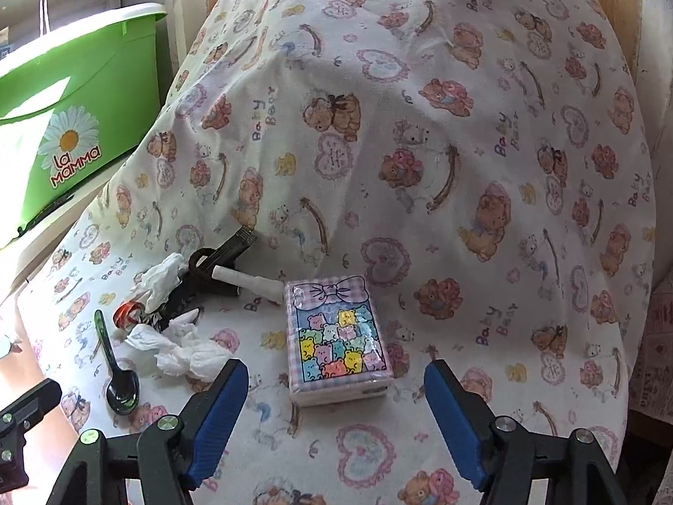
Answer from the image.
Question: Ignore everything else; how wide is the tissue pack at pixel (337, 359) in inches? A rough figure will do.
Answer: ~2 inches

Question: If I drew a straight line from the tissue pack at pixel (337, 359) to the bear-print cloth at pixel (399, 126), how long would it be in inches? A rough figure will do.
Answer: ~5 inches

